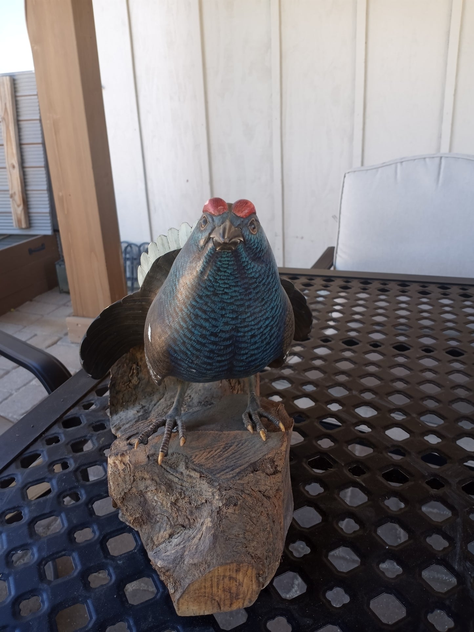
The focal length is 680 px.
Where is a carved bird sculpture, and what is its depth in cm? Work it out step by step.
Location: (205, 315)
Edge pixels: (136, 440), (271, 251)
Span in pixels = sqrt((271 - 136)^2 + (440 - 251)^2) = 232 px
Actual span: about 16.0 cm
Distance = focal length * actual span / span in pixels = 680 * 16.0 / 232 = 46.9 cm
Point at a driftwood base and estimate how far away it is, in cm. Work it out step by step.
Location: (205, 495)
Edge pixels: (138, 349), (241, 607)
Span in pixels = sqrt((241 - 138)^2 + (607 - 349)^2) = 278 px
Actual span: about 18.5 cm
Distance = focal length * actual span / span in pixels = 680 * 18.5 / 278 = 45.3 cm
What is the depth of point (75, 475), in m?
0.531
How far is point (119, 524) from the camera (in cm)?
48.8
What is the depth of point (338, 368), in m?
0.664
